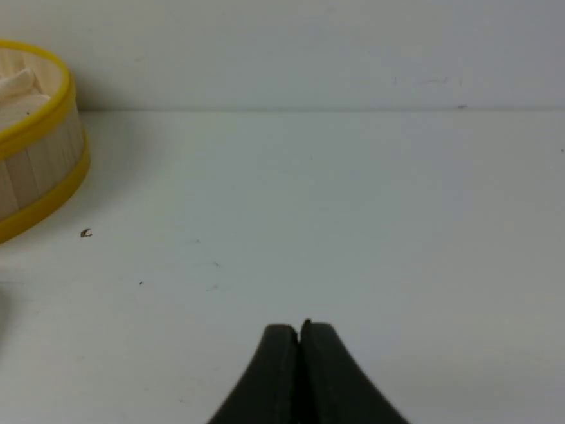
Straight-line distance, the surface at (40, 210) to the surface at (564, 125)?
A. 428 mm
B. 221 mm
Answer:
A
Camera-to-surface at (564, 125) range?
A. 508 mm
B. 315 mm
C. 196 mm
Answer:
A
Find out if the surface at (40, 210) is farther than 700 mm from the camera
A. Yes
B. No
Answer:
B
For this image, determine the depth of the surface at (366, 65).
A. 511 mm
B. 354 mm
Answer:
A
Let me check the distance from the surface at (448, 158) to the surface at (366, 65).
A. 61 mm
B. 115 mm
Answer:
B
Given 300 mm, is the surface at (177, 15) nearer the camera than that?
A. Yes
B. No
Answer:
B
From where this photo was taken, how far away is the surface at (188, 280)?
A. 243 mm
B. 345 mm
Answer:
B
